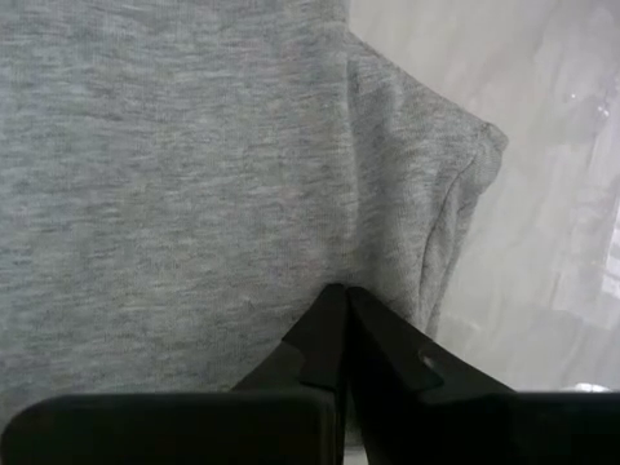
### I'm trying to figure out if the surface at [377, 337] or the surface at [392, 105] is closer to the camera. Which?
the surface at [377, 337]

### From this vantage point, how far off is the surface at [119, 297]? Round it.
9cm

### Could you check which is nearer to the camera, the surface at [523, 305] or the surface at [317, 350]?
the surface at [317, 350]

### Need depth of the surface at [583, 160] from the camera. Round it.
12cm

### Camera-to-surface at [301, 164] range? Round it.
10cm

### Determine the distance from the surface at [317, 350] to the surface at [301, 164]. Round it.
5cm

